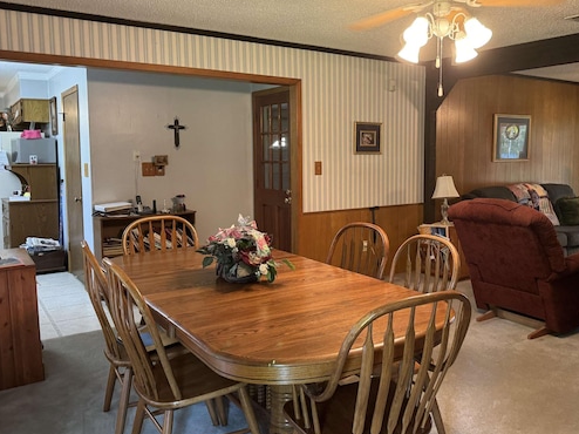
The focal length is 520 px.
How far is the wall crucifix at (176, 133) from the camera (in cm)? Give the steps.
Endpoints: (169, 124), (178, 148)
Actual size ≈ 27.1 cm
Size in pixels = √((178 − 169)² + (148 − 124)²) = 26 px
Depth = focal length × actual size ÷ size in pixels = 520 × 27.1 ÷ 26 = 542.0 cm
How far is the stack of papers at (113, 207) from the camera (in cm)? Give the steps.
Endpoints: (93, 209), (132, 205)
Actual size ≈ 36.8 cm
Size in pixels = √((132 − 93)² + (209 − 205)²) = 39 px
Depth = focal length × actual size ÷ size in pixels = 520 × 36.8 ÷ 39 = 490.7 cm
